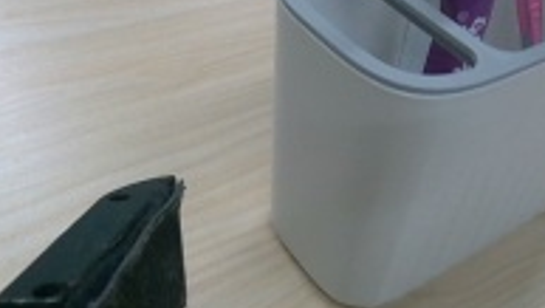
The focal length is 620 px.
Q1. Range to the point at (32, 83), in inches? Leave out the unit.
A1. 12.9

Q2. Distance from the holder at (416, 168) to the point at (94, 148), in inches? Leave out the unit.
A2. 6.8

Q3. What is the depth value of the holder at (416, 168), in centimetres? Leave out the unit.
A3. 17.5

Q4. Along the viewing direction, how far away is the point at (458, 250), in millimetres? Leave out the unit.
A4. 237

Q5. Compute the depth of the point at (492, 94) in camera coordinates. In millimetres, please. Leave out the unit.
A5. 164

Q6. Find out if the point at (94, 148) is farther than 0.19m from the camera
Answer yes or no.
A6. yes

